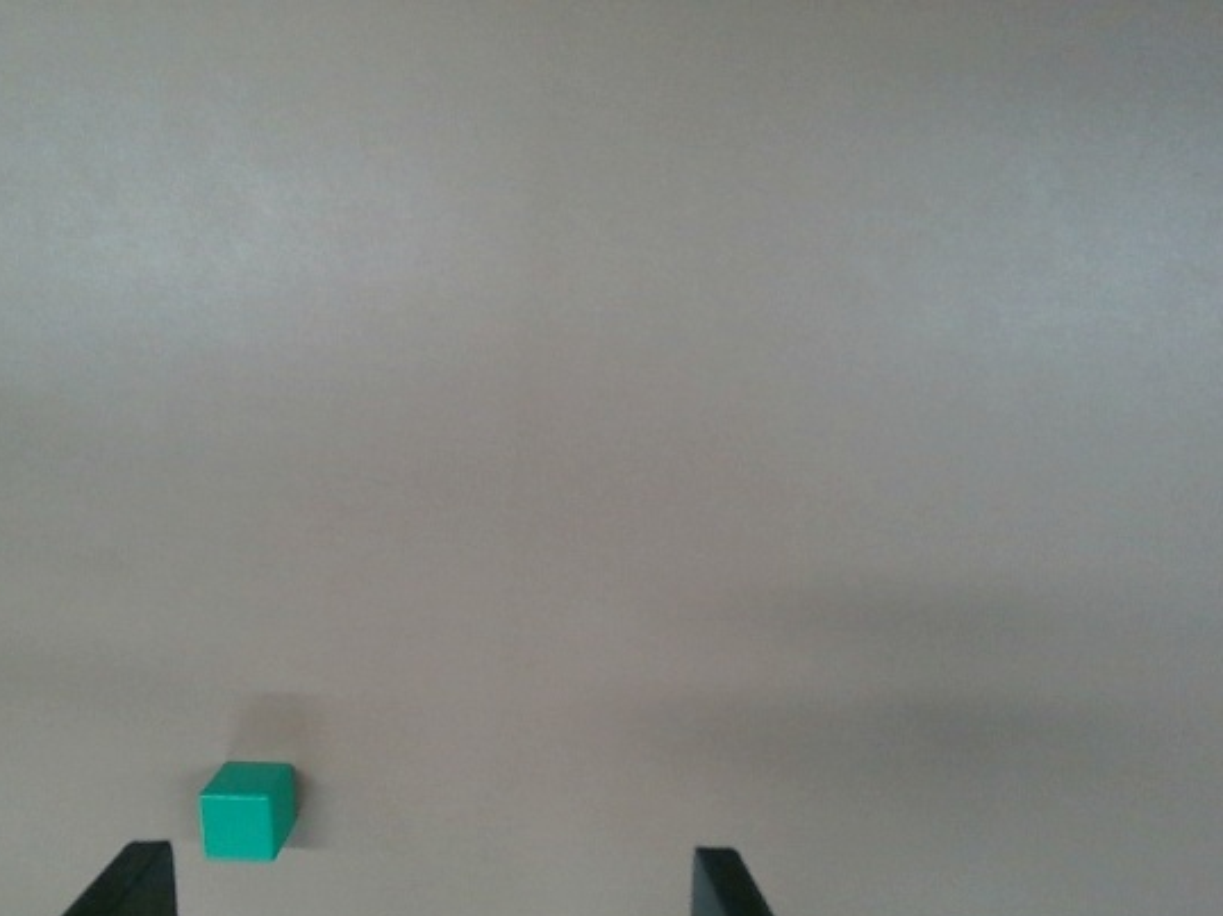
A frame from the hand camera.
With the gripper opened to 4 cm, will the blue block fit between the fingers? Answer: no
